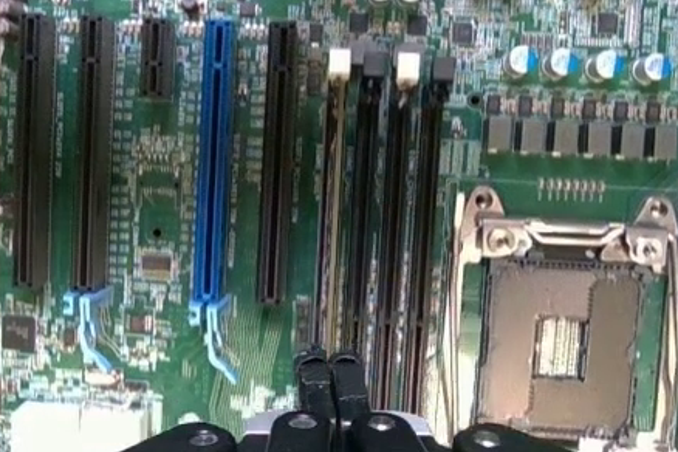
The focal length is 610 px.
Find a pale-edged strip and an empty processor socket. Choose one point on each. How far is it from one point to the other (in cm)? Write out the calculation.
Pale-edged strip: pixel (332, 212), depth ≈ 19.9 cm
Empty processor socket: pixel (559, 335), depth ≈ 19.8 cm
Gap across the image ≈ 8.4 cm
Depth gap = 19.9 - 19.8 = 0.1 cm
Distance = sqrt(gap across the image^2 + depth gap^2) = sqrt(8.4^2 + 0.1^2) = 8.4 cm
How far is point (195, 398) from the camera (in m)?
0.208
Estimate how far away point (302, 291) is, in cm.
20.4
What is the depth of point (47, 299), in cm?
20.9
